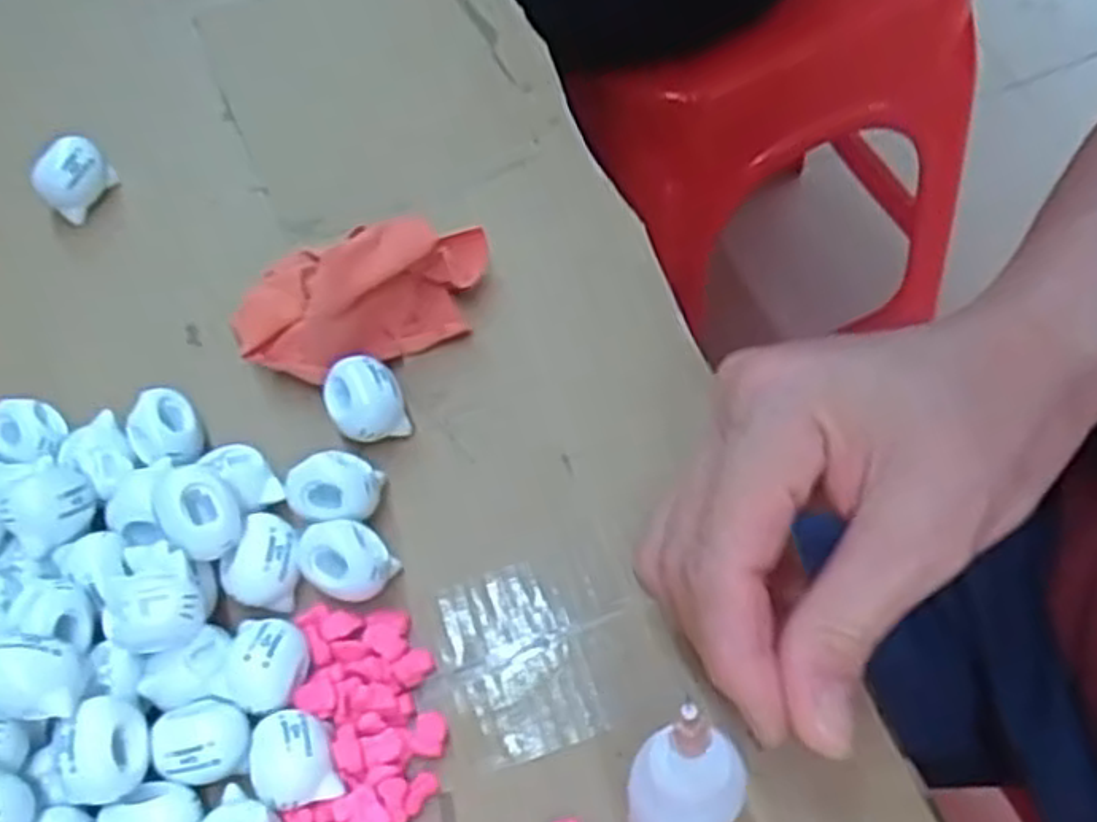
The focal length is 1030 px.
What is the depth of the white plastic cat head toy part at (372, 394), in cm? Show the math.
Endpoints: (321, 399), (405, 399)
Actual span ≈ 2.5 cm
Span in the image = 405 − 321 = 84 px
Depth = focal length × actual span ÷ span in the image = 1030 × 2.5 ÷ 84 = 30.7 cm
